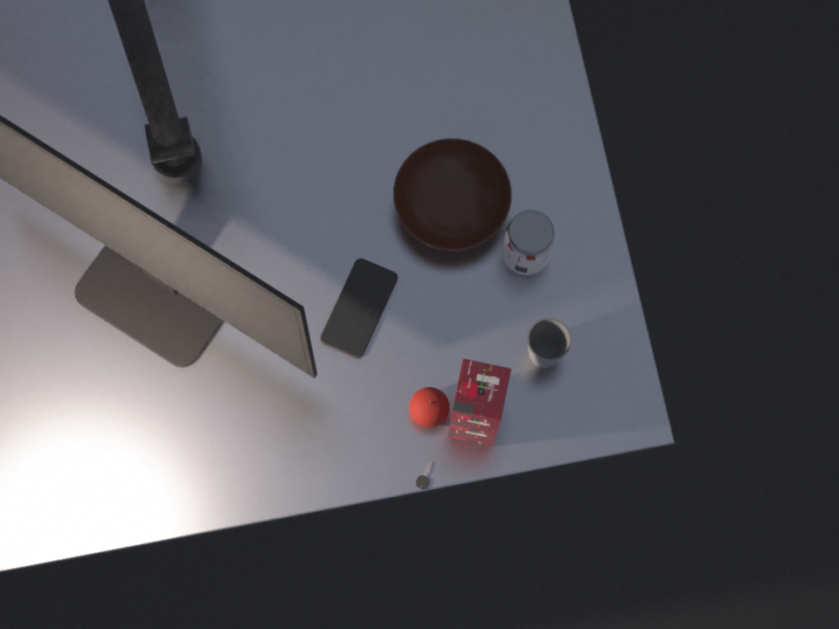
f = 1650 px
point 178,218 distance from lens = 2.6m
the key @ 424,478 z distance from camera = 2.5m
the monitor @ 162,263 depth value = 2.3m
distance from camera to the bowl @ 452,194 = 2.6m
